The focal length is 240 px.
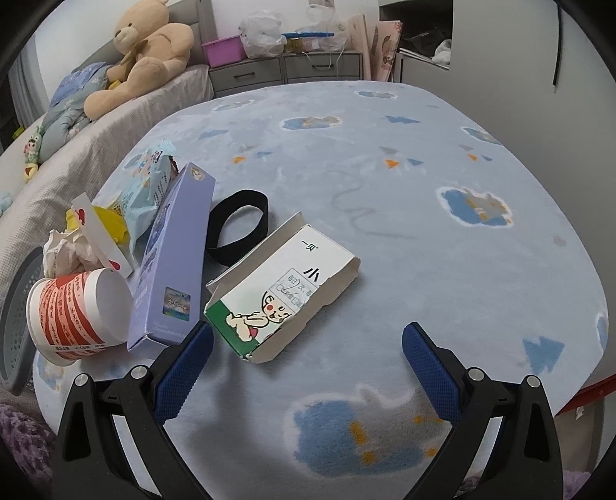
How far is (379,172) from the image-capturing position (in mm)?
214

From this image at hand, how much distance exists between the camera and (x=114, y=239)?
17.9 centimetres

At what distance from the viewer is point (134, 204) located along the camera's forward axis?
0.150 m

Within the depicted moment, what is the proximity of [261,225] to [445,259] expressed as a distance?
0.134 metres

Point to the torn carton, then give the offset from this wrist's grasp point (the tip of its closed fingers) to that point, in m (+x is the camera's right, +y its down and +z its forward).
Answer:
[283, 298], offset (-0.013, -0.016, -0.013)

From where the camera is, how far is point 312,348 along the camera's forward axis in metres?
0.125

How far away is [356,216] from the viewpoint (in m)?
0.181

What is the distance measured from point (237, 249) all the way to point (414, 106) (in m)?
0.417

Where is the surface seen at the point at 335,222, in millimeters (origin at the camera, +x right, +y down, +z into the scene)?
(21, -27, 178)

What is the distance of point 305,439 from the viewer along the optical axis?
95 millimetres

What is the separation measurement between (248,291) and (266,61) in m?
1.479

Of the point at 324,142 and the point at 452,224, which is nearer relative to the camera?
the point at 452,224

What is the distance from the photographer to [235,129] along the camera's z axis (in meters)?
0.308

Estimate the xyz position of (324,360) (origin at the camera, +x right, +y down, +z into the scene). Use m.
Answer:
(0.009, 0.056, 0.121)

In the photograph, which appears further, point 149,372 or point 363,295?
point 363,295

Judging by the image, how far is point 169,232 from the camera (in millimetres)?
123

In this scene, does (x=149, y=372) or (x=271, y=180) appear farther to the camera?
(x=271, y=180)

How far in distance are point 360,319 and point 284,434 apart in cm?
7.9
